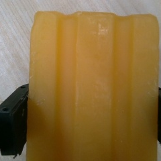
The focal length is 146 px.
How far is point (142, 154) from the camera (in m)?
0.07
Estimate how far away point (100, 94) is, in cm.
7.4
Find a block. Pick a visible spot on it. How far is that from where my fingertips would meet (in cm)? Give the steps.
Where the fingertips would meet: at (85, 88), depth ≈ 11.2 cm
Block: at (93, 87), depth ≈ 7.4 cm
Forward = object depth - fingertip depth = 7.4 - 11.2 = -3.8 cm
Right of the fingertips ≈ 0.1 cm
Down from the fingertips ≈ -0.3 cm
Distance = sqrt(forward^2 + right^2 + down^2) = sqrt((-3.8)^2 + 0.1^2 + (-0.3)^2) = 3.8 cm
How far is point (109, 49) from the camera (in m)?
0.07
